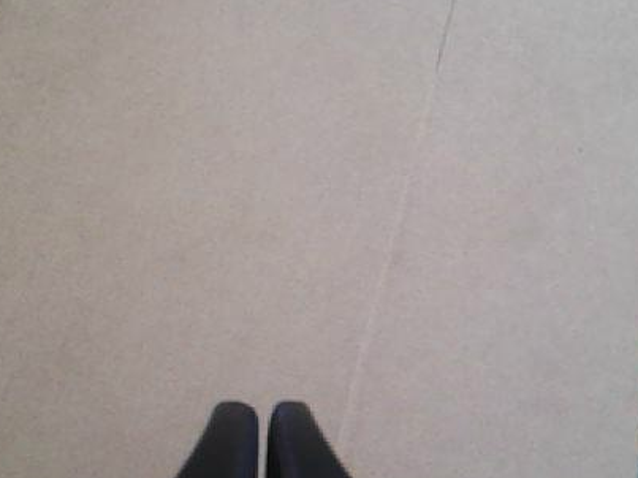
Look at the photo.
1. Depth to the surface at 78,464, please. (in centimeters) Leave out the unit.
25.8
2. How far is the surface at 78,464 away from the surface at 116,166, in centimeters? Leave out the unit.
11.1
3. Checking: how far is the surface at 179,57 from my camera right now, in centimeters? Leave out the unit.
31.8
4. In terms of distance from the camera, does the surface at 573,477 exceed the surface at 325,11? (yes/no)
No.
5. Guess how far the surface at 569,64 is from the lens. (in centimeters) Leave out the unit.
33.7
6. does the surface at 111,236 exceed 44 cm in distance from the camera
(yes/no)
No.
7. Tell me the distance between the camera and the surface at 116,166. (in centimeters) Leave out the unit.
29.8
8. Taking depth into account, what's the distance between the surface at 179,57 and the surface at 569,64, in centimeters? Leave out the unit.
16.1
